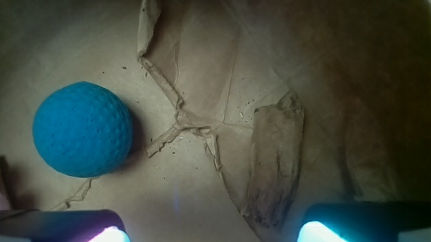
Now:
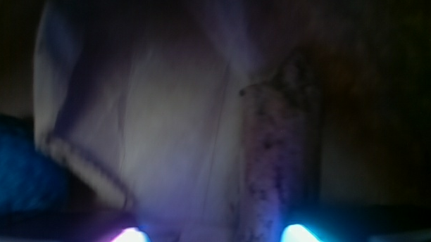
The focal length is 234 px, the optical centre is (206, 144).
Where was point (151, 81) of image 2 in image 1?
[193, 35]
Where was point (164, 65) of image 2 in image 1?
[200, 26]
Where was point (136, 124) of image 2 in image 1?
[185, 59]
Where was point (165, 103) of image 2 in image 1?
[201, 47]
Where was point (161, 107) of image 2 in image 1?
[199, 49]
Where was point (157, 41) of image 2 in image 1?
[196, 13]
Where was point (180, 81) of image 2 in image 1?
[209, 35]
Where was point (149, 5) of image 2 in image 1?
out of view
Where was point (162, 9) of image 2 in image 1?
out of view
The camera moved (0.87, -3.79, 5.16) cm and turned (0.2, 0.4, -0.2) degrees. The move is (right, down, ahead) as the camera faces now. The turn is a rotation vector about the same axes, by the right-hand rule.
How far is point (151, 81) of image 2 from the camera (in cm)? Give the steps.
Match in image 1: (193, 35)
Lens distortion: small
Without the rotation = (193, 35) rotated by (-0.2, -0.4, 0.2) degrees = (192, 36)
Parallax in y = 36 - 81 = -45 px
Pixels from centre = 36 - 144 = -108 px
Depth = (focal length * move down - pixels from centre * move ahead) / parallax = (234 * (-3.79) - (-108) * 5.16) / (-45) = (-886.86 - (-557.28)) / (-45) = -329.58 / (-45) = 7.3 cm
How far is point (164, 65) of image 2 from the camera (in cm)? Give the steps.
Match in image 1: (200, 26)
Lens distortion: small
Without the rotation = (200, 26) rotated by (-0.2, -0.4, 0.2) degrees = (199, 27)
Parallax in y = 27 - 65 = -38 px
Pixels from centre = 27 - 144 = -117 px
Depth = (focal length * move down - pixels from centre * move ahead) / parallax = (234 * (-3.79) - (-117) * 5.16) / (-38) = (-886.86 - (-603.72)) / (-38) = -283.14 / (-38) = 7.5 cm
